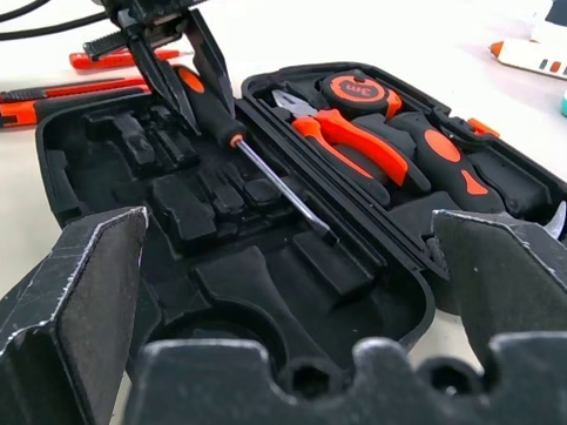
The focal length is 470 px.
Prompt: Range to the black-and-orange screwdriver at [209, 110], in centimetres? Reply in plain English.
Response: The range from the camera to the black-and-orange screwdriver at [209, 110] is 31.0cm.

Prompt: I'd like to know the distance between the black-and-orange screwdriver at [209, 110] and the spot at pixel [481, 282]. I need it in centimetres. Reply in plain English.
Response: Taking depth into account, the black-and-orange screwdriver at [209, 110] and the spot at pixel [481, 282] are 25.5cm apart.

Prompt: How much distance separates the camera from the spot at pixel [42, 115], in centimetres? Reply in plain English.
Response: The estimated depth of the spot at pixel [42, 115] from the camera is 33.0cm.

Prompt: Which one is more distant from the lens: the spot at pixel [290, 213] or the spot at pixel [427, 67]? Reply in plain English.
Response: Seen from the camera, of the spot at pixel [290, 213] and the spot at pixel [427, 67] the further one is the spot at pixel [427, 67].

